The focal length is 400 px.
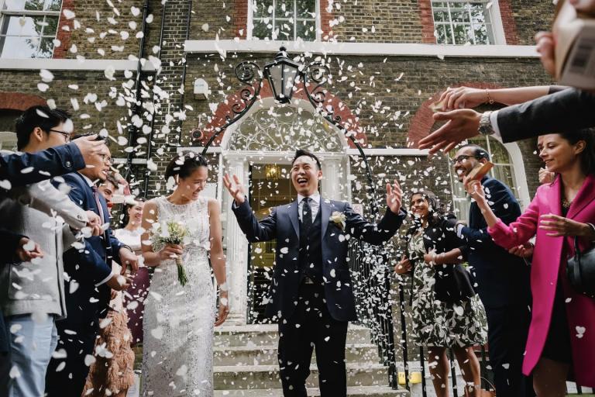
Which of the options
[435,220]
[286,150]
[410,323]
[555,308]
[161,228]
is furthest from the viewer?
[286,150]

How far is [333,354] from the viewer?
2932 millimetres

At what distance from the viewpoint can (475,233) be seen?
3.22 metres

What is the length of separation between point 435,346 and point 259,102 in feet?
16.4

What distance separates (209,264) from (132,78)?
18.1 ft

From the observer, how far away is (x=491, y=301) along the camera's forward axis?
2.94m

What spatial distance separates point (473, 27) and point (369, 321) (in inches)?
255

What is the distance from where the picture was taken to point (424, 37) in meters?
7.72

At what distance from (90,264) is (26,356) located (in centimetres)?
75

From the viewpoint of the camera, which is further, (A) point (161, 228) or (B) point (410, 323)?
(B) point (410, 323)

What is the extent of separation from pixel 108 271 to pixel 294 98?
511 centimetres

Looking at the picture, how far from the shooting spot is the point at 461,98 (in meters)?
2.01

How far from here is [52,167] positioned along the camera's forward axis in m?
2.22

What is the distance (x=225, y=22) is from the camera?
24.7 ft

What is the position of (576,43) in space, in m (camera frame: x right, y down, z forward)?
(0.53, -0.29, 0.76)

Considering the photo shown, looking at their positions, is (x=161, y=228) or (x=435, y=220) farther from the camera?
(x=435, y=220)

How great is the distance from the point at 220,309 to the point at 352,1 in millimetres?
6765

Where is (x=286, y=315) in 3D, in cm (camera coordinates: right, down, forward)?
(-8, 87, 297)

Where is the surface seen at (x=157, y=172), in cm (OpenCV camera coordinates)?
(-239, -44, 683)

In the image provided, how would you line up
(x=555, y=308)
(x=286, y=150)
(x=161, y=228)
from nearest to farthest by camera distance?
(x=555, y=308), (x=161, y=228), (x=286, y=150)

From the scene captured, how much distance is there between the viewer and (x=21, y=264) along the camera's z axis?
2.12 m

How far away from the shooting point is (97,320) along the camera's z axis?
280 centimetres

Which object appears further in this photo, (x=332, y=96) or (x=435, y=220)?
(x=332, y=96)
